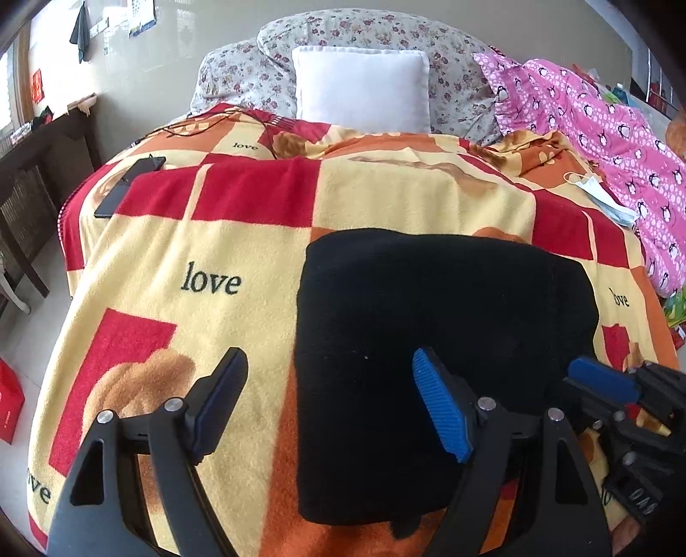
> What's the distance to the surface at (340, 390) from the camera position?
Approximately 0.10 m.
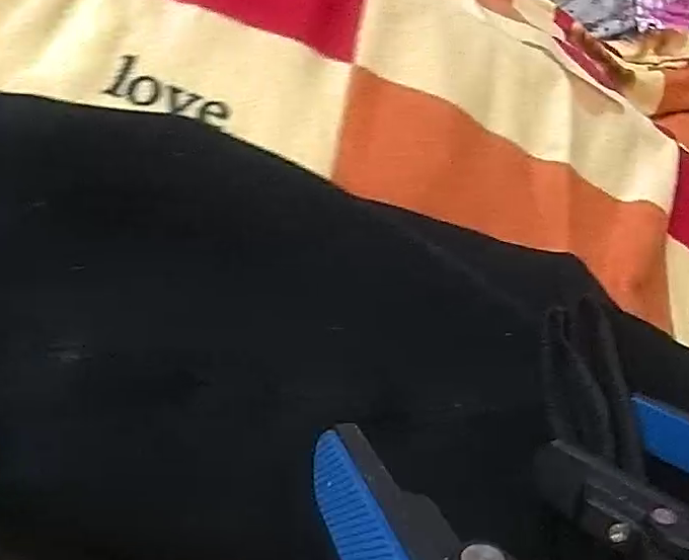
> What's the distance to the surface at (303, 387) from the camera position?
Approximately 0.18 m.
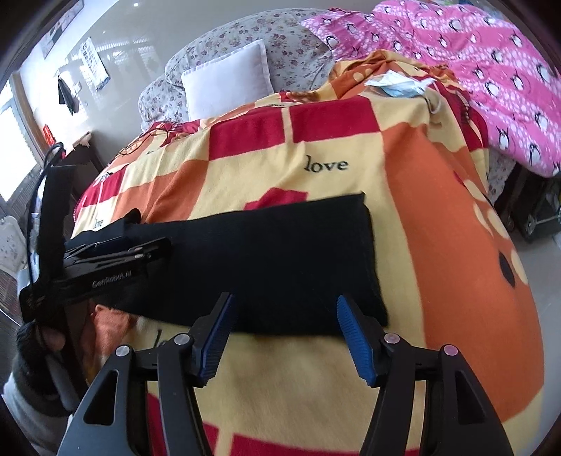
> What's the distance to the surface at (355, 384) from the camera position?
Approximately 0.11 m.
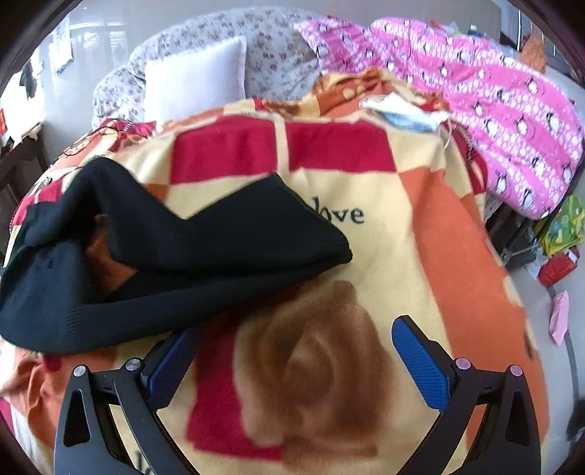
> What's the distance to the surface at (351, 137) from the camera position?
Approximately 0.23 m.
